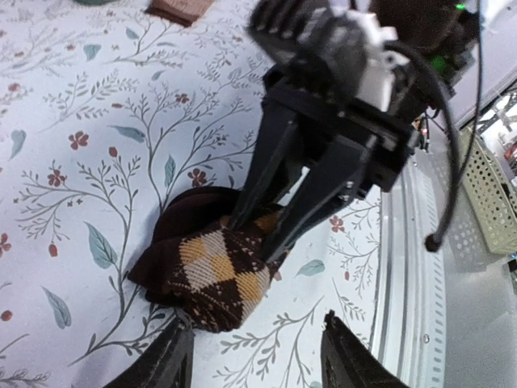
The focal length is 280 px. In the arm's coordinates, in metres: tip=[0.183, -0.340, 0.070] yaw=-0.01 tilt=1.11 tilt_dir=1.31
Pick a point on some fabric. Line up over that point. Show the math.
Fabric: at (208, 272)
Where the gripper would land: (221, 335)
Error right in the picture ≈ -0.012 m
Error up in the picture ≈ 0.028 m
Picture right, in the arm's axes = (cos(yaw), sin(yaw)) = (cos(-0.01), sin(-0.01)) = (1.000, -0.010)
Picture up, in the arm's axes = (-sin(yaw), cos(yaw)) = (0.010, 1.000)
Move = error right * picture right + error up * picture up = -0.012 * (1.000, -0.010) + 0.028 * (0.010, 1.000) = (-0.012, 0.028) m
Target = tip + move = (0.183, -0.340) + (-0.012, 0.028) = (0.171, -0.312) m
Distance to move = sqrt((-0.012)^2 + 0.028^2) = 0.030 m
Lined up to begin with (within 0.02 m)? 0.030 >= 0.02, so no
